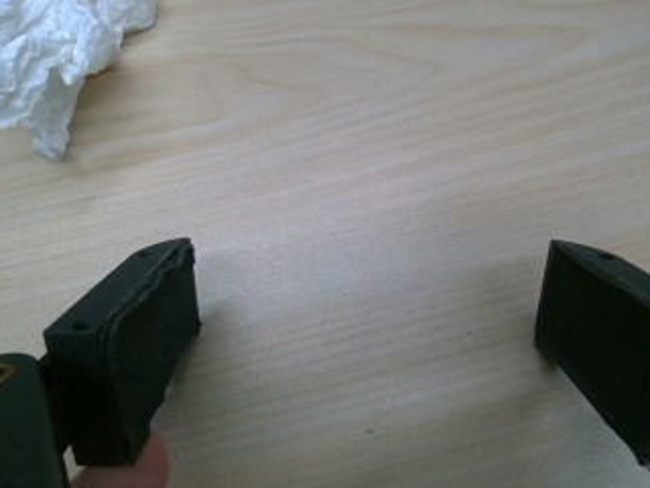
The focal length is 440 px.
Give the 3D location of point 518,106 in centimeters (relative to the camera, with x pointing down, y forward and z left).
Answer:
(-4.2, 13.4, -6.0)

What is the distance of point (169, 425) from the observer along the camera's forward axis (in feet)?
0.312

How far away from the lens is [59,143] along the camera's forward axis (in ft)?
0.403

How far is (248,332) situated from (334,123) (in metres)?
0.067

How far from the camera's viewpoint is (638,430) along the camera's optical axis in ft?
0.220

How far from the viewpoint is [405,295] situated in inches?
4.27

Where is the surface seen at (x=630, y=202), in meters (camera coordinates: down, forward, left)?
(-0.011, 0.120, -0.084)

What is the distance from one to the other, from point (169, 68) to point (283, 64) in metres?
0.037

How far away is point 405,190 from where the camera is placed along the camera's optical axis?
12.2 cm

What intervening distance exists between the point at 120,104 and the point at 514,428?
5.53 inches

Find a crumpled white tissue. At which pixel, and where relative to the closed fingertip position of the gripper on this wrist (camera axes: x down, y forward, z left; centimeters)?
(51, 53), offset (-5.6, 0.2, 8.3)

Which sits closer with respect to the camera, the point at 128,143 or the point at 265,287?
the point at 265,287

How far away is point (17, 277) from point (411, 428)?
0.336ft

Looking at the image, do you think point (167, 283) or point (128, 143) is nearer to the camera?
point (167, 283)

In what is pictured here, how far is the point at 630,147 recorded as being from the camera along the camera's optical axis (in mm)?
127

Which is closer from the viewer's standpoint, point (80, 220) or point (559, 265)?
point (559, 265)

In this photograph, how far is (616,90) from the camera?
0.138 meters

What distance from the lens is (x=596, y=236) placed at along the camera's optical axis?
0.378 feet
